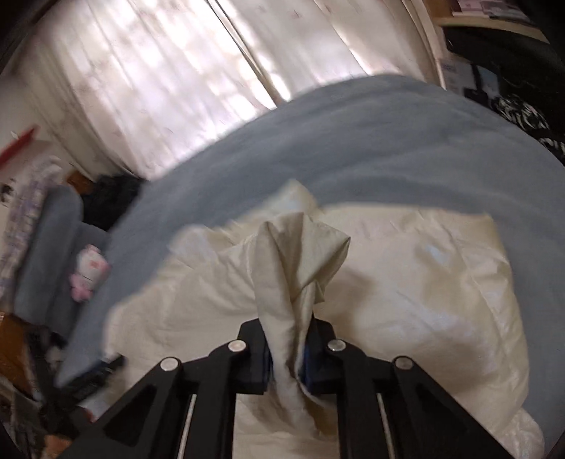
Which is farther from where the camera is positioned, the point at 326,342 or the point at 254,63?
the point at 254,63

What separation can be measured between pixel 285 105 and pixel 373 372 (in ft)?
3.256

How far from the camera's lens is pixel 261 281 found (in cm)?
9.2

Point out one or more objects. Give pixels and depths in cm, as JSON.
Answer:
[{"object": "jacket", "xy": [429, 284], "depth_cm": 12.7}]

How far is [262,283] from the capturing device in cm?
9.2

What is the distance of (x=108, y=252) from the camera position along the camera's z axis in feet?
2.492

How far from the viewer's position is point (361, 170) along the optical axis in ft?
1.106

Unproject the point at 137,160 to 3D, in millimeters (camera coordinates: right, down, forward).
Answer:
(-925, -458, 1160)

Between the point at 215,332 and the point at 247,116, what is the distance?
1116 mm

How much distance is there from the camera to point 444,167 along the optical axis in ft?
0.843

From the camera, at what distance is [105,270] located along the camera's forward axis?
2.069 feet

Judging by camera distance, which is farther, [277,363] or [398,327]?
[398,327]

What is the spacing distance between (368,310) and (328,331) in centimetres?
7.2

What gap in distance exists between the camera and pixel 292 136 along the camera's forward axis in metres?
0.553

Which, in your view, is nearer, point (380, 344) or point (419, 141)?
point (380, 344)

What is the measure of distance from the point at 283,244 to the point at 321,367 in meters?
0.057

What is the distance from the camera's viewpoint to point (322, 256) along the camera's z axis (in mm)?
104

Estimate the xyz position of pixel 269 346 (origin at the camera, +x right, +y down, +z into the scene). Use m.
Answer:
(-0.005, 0.045, 0.078)
